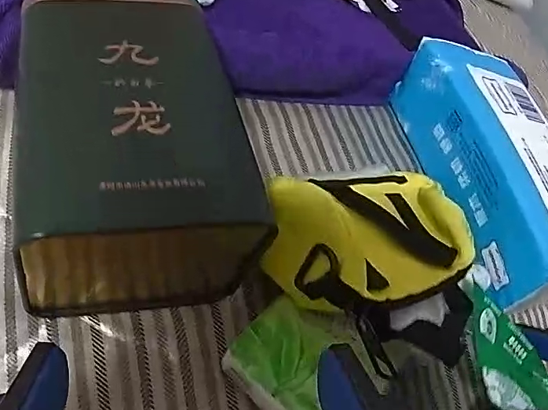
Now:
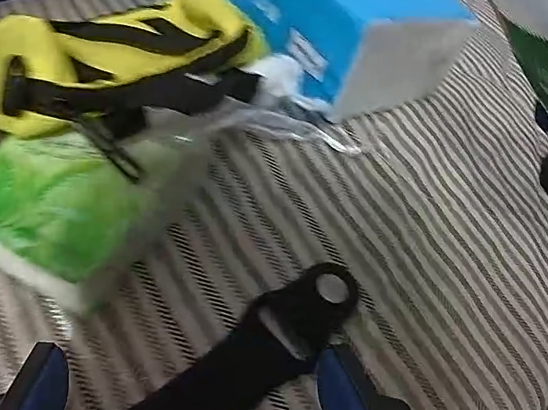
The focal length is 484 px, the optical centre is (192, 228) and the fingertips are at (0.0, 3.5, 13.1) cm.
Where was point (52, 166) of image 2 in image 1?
[321, 339]
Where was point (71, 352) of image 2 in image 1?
out of view
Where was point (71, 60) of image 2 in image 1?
[364, 262]
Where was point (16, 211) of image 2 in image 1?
[296, 376]
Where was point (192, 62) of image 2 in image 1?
[439, 283]
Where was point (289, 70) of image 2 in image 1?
[483, 282]
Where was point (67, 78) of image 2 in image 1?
[364, 286]
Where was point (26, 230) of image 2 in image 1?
[305, 398]
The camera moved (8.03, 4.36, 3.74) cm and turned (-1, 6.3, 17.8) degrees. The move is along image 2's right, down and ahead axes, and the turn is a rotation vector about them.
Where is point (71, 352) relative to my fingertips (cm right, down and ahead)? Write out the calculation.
Match in image 1: out of view, so can't triangulate
Depth ~ 13.2 cm
Right of the camera ~ -3.5 cm
Down from the camera ~ 3.5 cm
Offset = (right, down, depth) - fingertips = (-3.5, 3.5, 13.2) - (0.0, 3.5, 13.1) = (-3.5, 0.0, 0.1) cm
If I closed now, would that point be between the fingertips? maybe
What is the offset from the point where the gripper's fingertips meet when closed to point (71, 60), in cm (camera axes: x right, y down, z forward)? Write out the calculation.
Match in image 1: (364, 262)
Lens distortion: too large to triangulate
Depth ~ 13.5 cm
Right of the camera ~ -3.6 cm
Down from the camera ~ -5.0 cm
Offset = (right, down, depth) - fingertips = (-3.6, -5.0, 13.5) - (0.0, 3.5, 13.1) = (-3.6, -8.5, 0.4) cm
If I closed now, would that point be between the fingertips? no
